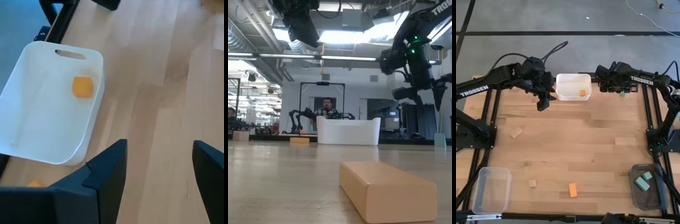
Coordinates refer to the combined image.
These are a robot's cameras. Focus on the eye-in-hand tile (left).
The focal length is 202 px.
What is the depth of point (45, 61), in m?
0.393
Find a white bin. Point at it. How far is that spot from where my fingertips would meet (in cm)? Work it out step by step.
Where the fingertips would meet: pixel (161, 149), depth ≈ 11.0 cm
White bin: pixel (17, 133), depth ≈ 36.5 cm
Ahead = object depth - fingertip depth = 36.5 - 11.0 = 25.5 cm
Right of the fingertips ≈ -23.9 cm
Down from the fingertips ≈ 1.6 cm
Distance = √(ahead² + right² + down²) = √(25.5² + (-23.9)² + 1.6²) = 35.0 cm
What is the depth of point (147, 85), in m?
0.425
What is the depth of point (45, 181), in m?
0.346
